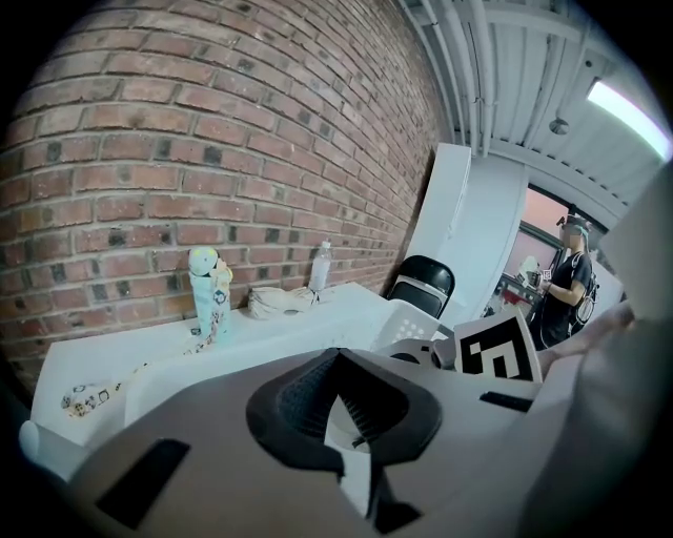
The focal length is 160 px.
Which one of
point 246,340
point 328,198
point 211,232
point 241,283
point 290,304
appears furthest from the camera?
point 328,198

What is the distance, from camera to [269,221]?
1.349 ft

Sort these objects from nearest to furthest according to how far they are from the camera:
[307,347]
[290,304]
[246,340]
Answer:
[307,347]
[246,340]
[290,304]

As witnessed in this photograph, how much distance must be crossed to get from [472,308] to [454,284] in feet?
4.194

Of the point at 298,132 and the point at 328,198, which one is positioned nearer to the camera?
the point at 298,132

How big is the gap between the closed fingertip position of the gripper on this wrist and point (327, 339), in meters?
0.073

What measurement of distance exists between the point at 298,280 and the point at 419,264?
0.980 m

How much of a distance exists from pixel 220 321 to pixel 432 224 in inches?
53.82

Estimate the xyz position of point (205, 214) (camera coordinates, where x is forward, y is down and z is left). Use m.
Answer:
(0.285, -0.127, 0.292)

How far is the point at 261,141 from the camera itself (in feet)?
0.970

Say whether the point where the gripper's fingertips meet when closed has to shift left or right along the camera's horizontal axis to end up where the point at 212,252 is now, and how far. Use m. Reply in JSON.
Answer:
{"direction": "left", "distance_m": 0.236}

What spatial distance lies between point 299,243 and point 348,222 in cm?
25.3

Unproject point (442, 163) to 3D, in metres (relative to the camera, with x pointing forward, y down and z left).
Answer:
(0.983, -0.865, -0.836)

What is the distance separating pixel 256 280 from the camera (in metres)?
0.453

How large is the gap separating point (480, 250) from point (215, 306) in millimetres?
2559

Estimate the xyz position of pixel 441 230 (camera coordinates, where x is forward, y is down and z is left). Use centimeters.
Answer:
(107.1, -31.6, -79.7)

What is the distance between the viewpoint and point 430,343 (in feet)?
0.533

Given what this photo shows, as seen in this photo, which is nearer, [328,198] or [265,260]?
[265,260]

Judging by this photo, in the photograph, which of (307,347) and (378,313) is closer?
(307,347)

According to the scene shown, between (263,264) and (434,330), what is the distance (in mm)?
460

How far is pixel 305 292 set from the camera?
1.689 ft

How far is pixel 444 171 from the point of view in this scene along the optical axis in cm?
98.6

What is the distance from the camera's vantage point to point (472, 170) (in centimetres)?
158.4

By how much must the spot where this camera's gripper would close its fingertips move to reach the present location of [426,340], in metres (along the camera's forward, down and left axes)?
(0.057, 0.029, -0.099)

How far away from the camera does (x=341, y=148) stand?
0.466 metres

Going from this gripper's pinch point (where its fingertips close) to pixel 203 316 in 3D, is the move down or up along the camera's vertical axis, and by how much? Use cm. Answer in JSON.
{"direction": "down", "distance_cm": 4.1}

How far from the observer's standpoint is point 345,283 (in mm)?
845
